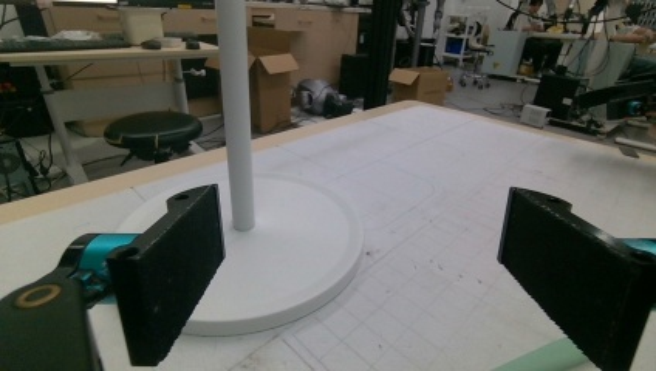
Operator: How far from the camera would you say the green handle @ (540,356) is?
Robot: 20.3cm
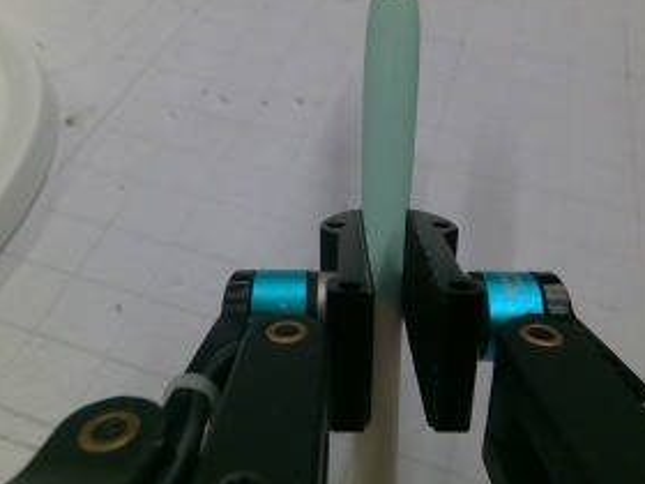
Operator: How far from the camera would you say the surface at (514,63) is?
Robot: 21.4cm
